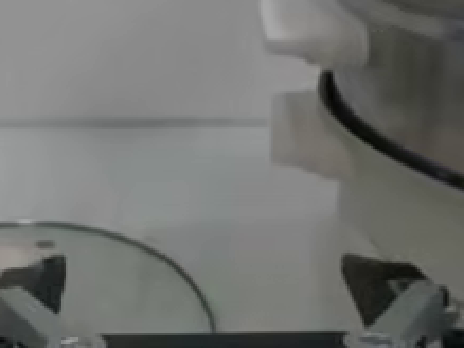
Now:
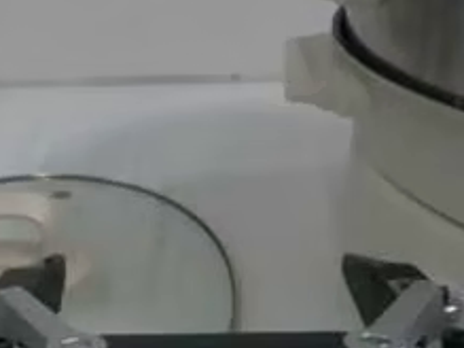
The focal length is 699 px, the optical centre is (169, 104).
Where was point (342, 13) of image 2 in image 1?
[328, 75]
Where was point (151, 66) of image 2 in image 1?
[140, 109]
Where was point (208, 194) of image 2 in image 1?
[193, 244]
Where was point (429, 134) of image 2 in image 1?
[411, 203]
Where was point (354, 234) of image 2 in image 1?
[338, 294]
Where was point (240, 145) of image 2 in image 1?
[227, 193]
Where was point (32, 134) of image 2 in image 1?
[18, 178]
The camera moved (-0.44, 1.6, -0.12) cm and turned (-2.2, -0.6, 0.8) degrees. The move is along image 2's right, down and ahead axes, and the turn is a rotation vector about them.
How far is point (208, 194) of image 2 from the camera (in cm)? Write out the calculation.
Match in image 1: (193, 244)
Lens distortion: small
Without the rotation = (193, 244) rotated by (2.2, 0.6, -0.8) degrees = (202, 216)
Disparity in y = 216 - 194 = 22 px
Pixels from centre = 216 - 104 = 112 px
Depth = (focal length * move down - pixels from centre * move ahead) / disparity = (699 * 1.6 - 112 * (-0.12)) / 22 = (1118.4 - (-13.44)) / 22 = 1131.84 / 22 = 51.4 cm
